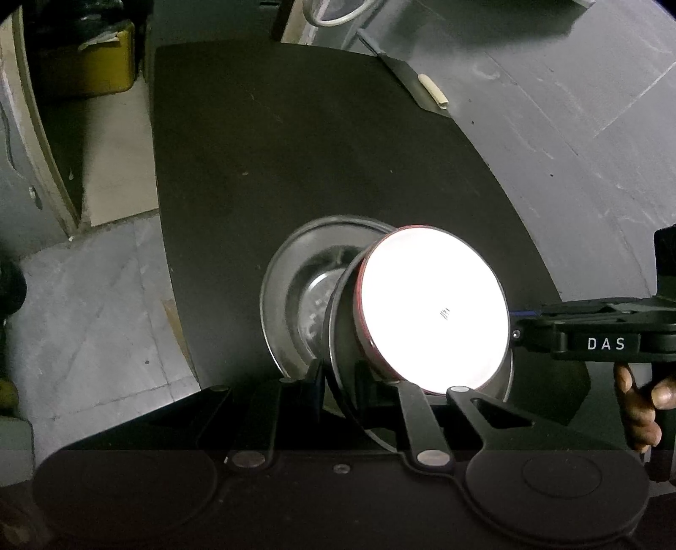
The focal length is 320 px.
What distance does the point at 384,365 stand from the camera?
13.1 centimetres

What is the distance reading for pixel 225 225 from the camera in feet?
0.84

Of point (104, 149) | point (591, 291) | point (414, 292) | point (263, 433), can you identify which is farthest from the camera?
point (104, 149)

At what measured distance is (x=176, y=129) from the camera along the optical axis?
0.27m

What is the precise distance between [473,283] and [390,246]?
0.05 m

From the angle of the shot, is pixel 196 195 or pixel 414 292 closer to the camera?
pixel 414 292

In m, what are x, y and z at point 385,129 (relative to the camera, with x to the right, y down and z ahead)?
(0.062, -0.220, 0.404)

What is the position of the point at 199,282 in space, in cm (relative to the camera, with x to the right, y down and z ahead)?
(-11.0, -0.4, 22.8)

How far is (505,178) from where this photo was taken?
1.516 ft

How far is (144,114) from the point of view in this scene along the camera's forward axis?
1.10 m

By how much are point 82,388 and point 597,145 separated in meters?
1.30

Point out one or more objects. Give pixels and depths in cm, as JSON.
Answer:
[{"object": "steel plate", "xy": [338, 334], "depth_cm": 14.3}, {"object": "black table", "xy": [296, 148], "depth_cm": 32.2}, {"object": "white bowl", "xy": [435, 308], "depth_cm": 14.1}]

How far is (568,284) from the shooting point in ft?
1.35

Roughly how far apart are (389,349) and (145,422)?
0.321ft

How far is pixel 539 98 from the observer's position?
1.162 ft

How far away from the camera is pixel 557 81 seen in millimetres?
314

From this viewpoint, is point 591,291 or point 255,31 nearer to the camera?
point 591,291

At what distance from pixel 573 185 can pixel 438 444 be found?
1.564ft
